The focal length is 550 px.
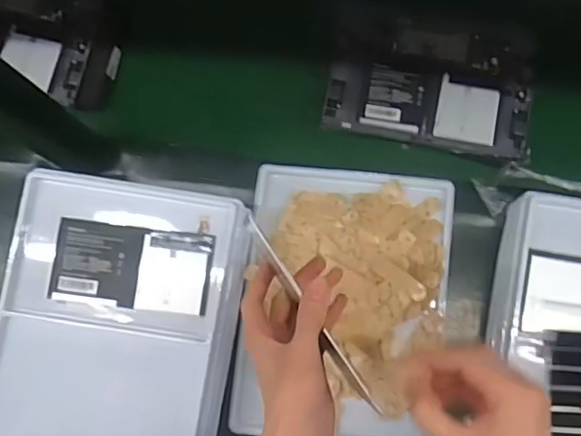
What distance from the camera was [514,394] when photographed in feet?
1.107

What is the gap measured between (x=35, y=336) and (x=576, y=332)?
24.05 inches

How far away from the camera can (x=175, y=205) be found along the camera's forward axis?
643mm

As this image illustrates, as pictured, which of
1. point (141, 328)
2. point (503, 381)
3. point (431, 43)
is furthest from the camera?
point (431, 43)

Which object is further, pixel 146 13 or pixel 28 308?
pixel 146 13

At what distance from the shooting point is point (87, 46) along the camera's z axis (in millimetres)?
761

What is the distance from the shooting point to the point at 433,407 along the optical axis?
362 mm

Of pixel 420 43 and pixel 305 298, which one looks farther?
pixel 420 43

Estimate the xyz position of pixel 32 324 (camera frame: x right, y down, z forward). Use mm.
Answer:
(-287, 121, 655)

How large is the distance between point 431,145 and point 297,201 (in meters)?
0.183

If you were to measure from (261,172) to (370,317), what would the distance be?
22.6 cm

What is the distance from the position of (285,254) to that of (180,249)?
0.123 meters

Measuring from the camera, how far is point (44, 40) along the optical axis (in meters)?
0.774

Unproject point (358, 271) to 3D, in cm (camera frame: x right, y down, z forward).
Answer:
(8.3, 6.4, 65.7)

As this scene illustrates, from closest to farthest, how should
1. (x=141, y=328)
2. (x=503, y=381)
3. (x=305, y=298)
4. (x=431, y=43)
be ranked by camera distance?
(x=503, y=381) → (x=305, y=298) → (x=141, y=328) → (x=431, y=43)

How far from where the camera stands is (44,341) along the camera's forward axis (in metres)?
0.663

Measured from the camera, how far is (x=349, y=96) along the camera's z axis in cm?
70.5

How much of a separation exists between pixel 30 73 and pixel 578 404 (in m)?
0.762

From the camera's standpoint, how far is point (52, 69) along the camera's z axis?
0.756 metres

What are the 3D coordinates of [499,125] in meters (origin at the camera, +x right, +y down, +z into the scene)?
(0.266, -0.117, 0.681)

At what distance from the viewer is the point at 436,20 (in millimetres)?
714

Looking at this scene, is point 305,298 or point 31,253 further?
point 31,253

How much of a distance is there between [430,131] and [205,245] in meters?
0.308
